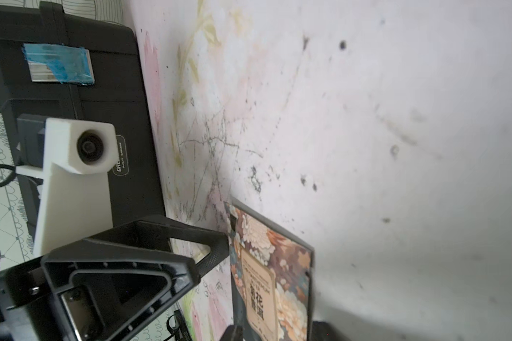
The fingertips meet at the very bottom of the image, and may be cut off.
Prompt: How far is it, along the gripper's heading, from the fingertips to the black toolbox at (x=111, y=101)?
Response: 0.335 meters forward.

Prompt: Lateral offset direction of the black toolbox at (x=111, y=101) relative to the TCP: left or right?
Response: Left, that's it.

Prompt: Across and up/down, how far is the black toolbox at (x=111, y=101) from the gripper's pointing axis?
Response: It's 0.255 meters left and 0.044 meters up in the gripper's frame.

